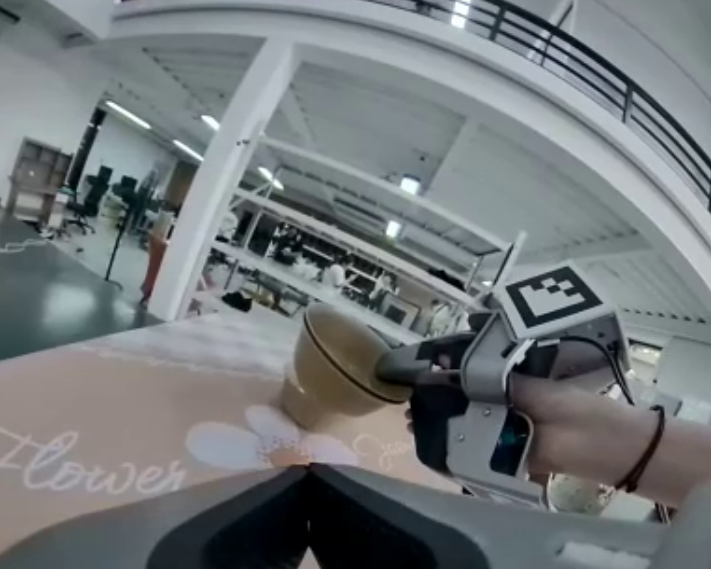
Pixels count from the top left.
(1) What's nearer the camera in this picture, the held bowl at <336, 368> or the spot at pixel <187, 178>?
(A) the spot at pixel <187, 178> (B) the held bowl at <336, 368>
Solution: B
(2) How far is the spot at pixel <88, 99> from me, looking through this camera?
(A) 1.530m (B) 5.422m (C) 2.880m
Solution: C
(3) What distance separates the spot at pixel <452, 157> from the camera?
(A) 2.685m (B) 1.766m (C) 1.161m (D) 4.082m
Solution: A
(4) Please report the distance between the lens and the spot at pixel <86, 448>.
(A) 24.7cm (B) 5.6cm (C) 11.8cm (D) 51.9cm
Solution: C
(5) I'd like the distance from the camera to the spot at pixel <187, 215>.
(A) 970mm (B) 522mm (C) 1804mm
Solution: C
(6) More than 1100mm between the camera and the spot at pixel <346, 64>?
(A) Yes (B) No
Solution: A
